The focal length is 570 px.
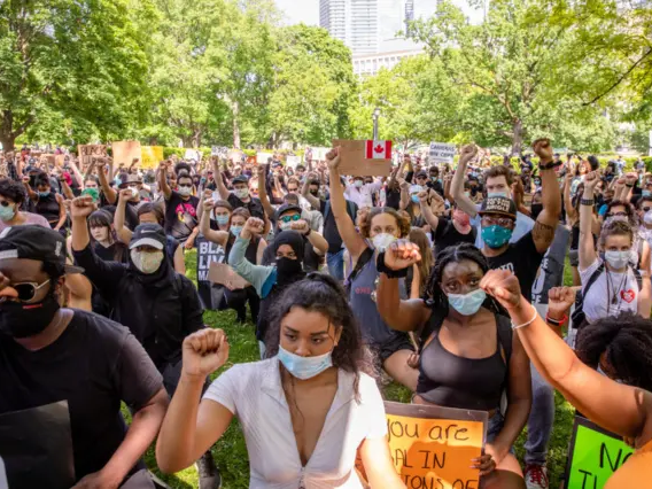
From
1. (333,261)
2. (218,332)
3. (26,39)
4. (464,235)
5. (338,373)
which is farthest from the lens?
(26,39)

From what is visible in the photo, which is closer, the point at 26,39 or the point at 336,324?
the point at 336,324

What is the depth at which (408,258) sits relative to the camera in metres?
3.02

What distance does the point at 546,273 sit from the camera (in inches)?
215

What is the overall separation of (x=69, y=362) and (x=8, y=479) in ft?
1.56

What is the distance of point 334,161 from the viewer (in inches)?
189

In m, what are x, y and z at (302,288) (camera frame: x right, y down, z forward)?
(-0.11, 0.20, 2.64)

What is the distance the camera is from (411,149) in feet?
222

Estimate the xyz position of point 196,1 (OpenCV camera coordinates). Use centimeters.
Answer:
(-1037, -1950, 4618)

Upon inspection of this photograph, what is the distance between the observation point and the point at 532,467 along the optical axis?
13.1 ft

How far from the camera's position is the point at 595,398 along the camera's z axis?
213cm

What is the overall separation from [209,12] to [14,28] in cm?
2260

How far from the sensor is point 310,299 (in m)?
2.56

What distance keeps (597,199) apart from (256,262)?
26.6 ft

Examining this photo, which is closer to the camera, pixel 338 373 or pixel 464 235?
pixel 338 373

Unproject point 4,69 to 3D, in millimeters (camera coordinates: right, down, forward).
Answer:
(-13983, -7605, 25090)

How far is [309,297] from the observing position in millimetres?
2562

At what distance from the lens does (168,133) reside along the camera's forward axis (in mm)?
42920

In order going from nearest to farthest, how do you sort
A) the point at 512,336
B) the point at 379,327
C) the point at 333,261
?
the point at 512,336 → the point at 379,327 → the point at 333,261

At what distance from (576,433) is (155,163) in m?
26.1

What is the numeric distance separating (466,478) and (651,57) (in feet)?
32.1

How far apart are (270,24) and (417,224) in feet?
159

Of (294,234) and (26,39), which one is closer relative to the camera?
(294,234)
